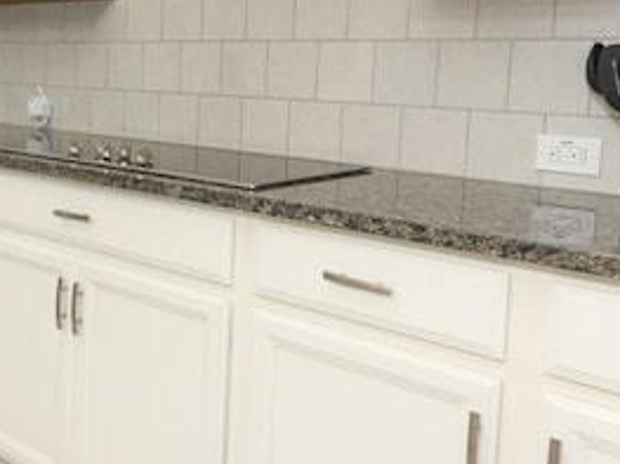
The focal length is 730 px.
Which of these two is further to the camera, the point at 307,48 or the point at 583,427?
the point at 307,48

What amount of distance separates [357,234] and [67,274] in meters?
0.73

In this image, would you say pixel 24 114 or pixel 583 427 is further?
pixel 24 114

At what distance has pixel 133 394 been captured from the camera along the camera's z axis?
5.06 feet

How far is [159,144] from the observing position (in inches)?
83.2

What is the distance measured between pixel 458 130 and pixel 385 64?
24 cm

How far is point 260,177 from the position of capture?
58.5 inches

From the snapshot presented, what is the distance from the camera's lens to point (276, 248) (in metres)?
1.33

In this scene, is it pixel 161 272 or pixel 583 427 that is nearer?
pixel 583 427

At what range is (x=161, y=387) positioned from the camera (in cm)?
150

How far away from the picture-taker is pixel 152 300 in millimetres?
1485

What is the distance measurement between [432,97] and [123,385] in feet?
3.16

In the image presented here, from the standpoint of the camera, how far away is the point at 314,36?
1.89 m

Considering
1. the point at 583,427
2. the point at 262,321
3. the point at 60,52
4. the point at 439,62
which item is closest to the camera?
the point at 583,427

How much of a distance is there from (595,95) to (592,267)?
669 mm

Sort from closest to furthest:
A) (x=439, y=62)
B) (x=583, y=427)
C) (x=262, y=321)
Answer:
(x=583, y=427), (x=262, y=321), (x=439, y=62)

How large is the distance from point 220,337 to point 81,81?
4.34 ft

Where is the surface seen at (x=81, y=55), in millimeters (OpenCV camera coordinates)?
(-780, -600, 2341)

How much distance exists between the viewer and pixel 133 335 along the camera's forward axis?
1.52m

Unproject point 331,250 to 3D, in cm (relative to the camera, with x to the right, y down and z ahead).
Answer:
(3, 3, 127)

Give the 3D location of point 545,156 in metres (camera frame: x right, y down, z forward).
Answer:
(0.49, -0.17, 1.67)

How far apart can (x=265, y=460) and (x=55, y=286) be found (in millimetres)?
616

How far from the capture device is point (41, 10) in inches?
95.2
